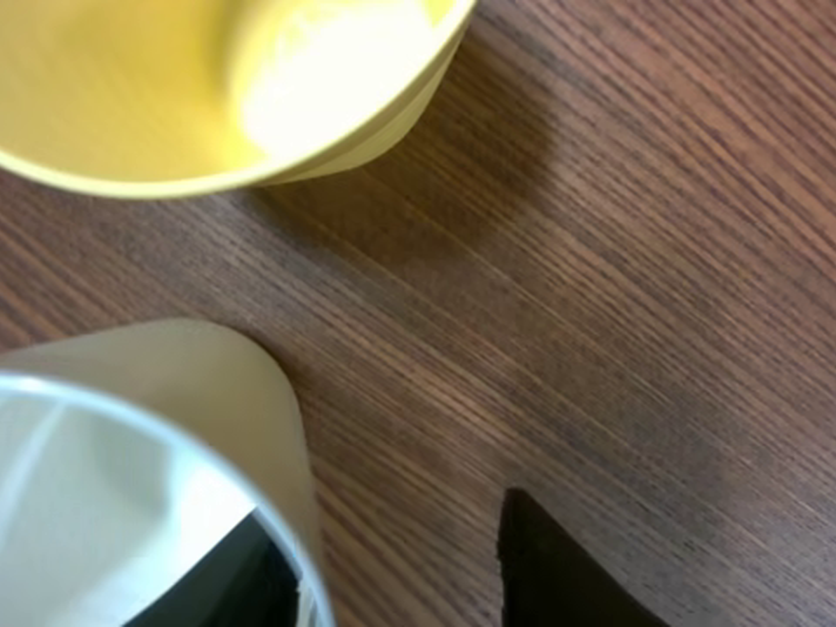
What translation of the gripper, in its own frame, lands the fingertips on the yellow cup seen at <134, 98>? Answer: Left 4.9 centimeters / up 6.3 centimeters / forward 3.8 centimeters
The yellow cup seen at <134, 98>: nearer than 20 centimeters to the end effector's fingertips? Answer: Yes
